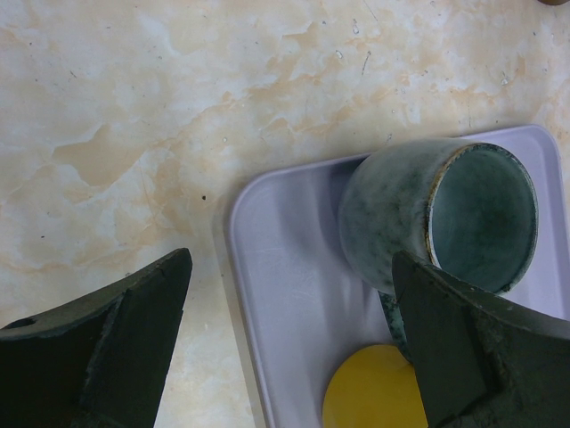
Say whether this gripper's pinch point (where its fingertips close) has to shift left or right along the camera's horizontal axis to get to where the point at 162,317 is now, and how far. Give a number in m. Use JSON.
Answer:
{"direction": "left", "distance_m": 0.044}

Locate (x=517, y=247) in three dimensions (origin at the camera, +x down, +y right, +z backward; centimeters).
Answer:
(1.8, 12.4, -18.8)

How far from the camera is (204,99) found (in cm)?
20.4

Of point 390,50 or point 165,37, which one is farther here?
point 390,50

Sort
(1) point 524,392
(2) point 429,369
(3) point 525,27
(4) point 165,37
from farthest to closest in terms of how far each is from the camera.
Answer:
(3) point 525,27
(4) point 165,37
(2) point 429,369
(1) point 524,392

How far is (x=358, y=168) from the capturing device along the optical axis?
0.686 feet

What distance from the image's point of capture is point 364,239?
186mm

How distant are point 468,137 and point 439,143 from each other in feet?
0.38

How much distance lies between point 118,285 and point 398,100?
22.9cm

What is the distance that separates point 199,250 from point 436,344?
0.14 m

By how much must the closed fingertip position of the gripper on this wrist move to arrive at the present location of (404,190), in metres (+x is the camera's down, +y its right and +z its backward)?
(-0.031, 0.054, -0.016)

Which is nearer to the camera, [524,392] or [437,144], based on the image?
[524,392]

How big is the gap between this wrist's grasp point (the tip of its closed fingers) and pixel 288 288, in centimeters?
7.9

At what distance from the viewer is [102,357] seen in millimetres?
82

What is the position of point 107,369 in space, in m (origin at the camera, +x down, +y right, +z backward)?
(0.038, -0.044, -0.084)

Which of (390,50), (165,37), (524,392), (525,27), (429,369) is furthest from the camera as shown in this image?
(525,27)

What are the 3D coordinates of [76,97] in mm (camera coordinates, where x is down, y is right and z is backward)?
(-61, -111, -179)

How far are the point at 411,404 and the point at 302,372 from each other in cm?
7.5

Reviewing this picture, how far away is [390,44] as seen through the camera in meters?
0.25

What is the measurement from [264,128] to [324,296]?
116mm

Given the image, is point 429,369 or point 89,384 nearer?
point 89,384

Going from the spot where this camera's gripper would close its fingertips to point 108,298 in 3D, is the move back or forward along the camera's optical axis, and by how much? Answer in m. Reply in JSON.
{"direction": "back", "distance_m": 0.056}

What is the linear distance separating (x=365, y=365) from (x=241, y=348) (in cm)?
7.9

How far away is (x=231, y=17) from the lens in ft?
0.69

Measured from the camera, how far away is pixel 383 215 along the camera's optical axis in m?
0.17

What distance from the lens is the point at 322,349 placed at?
233 millimetres

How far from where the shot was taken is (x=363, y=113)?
9.69 inches
